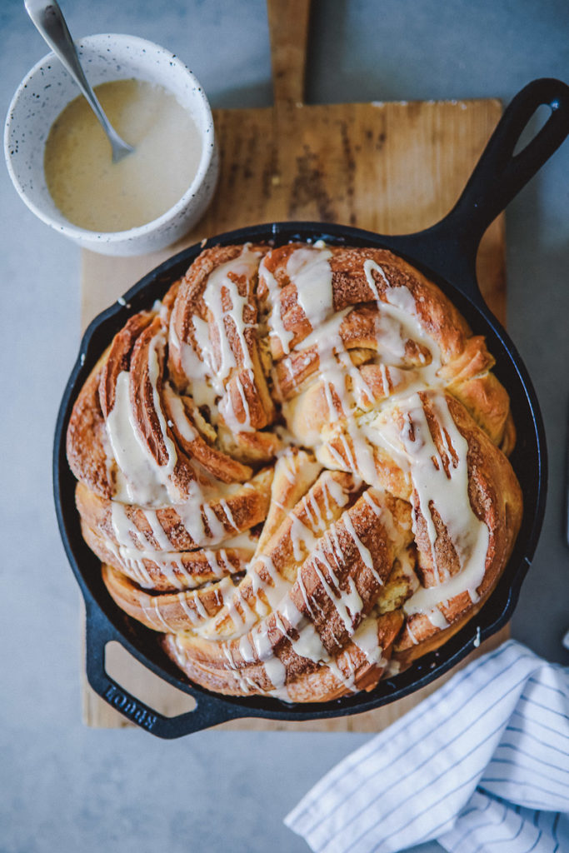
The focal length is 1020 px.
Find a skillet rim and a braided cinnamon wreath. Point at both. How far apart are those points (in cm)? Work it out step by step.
Skillet rim: at (136, 635), depth ≈ 65.6 cm
Braided cinnamon wreath: at (296, 470), depth ≈ 60.2 cm
Difference in the image plane ≈ 14.9 cm
Depth difference = 65.6 - 60.2 = 5.4 cm
Straight-line distance = sqrt(difference in the image plane^2 + depth difference^2) = sqrt(14.9^2 + 5.4^2) = 15.8 cm
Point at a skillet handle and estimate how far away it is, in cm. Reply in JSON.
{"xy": [135, 705], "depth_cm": 64.3}
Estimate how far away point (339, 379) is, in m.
0.59
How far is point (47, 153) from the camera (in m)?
0.68
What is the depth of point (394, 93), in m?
0.73
